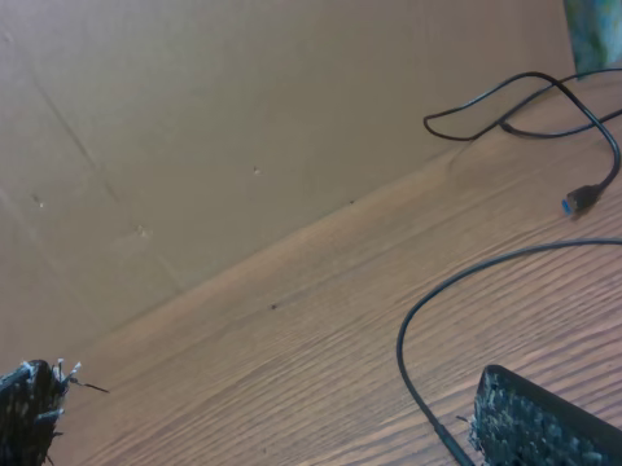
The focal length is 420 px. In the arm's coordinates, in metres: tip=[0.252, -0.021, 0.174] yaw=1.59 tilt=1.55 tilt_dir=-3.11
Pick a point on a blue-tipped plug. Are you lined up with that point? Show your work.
Blue-tipped plug: pixel (575, 205)
Going straight down, the gripper lands: below the picture
Gap right in the picture ≈ 0.203 m
Gap up in the picture ≈ 0.276 m
Picture right, in the arm's axes = (cos(yaw), sin(yaw)) = (cos(1.59), sin(1.59)) = (-0.019, 1.000)
Picture up, in the arm's axes = (-sin(yaw), cos(yaw)) = (-1.000, -0.019)
Move = gap right * picture right + gap up * picture up = 0.203 * (-0.019, 1.000) + 0.276 * (-1.000, -0.019) = (-0.280, 0.198) m
Goal = tip + move = (0.252, -0.021) + (-0.280, 0.198) = (-0.028, 0.177) m
Distance to move = sqrt((-0.280)^2 + 0.198^2) = 0.343 m
Lined up (within 0.02 m)? 0.343 >= 0.02, so no
